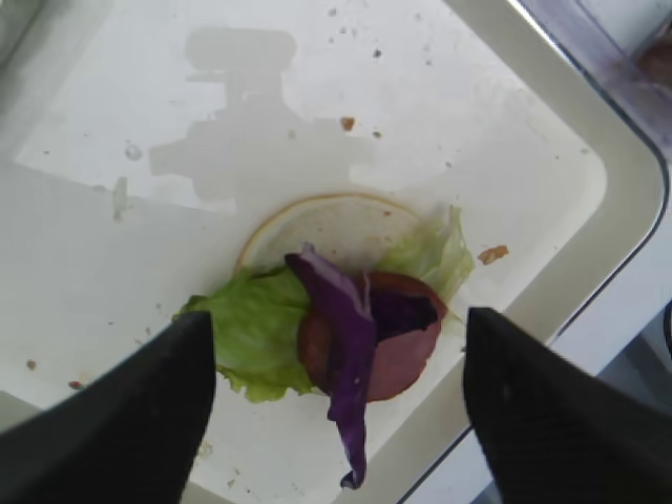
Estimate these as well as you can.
How far back from the lens is point (471, 227)?
A: 224 millimetres B: 541 millimetres C: 348 millimetres D: 840 millimetres
=> A: 224 millimetres
Compare the depth of point (364, 366) and point (13, 296); which is closer to the camera?
A: point (13, 296) B: point (364, 366)
=> B: point (364, 366)
is the camera less than 400 millimetres away from point (182, 185)
A: Yes B: No
=> A: Yes
